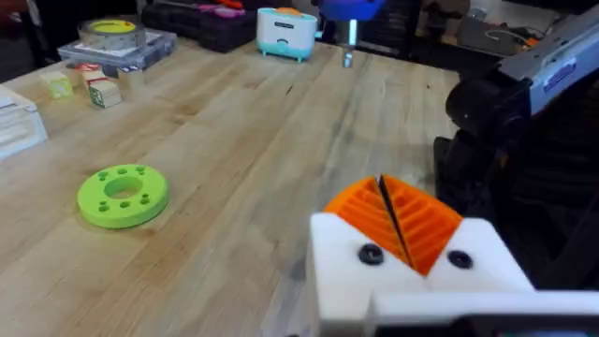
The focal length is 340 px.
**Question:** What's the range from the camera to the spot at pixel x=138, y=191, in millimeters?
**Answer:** roughly 385 mm

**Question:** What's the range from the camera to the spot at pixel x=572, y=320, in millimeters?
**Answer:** roughly 81 mm

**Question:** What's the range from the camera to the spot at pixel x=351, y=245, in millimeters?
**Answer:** roughly 118 mm

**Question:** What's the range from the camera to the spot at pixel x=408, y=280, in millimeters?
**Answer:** roughly 105 mm

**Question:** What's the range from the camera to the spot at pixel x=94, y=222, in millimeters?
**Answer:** roughly 340 mm

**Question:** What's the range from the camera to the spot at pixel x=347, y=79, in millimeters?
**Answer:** roughly 751 mm

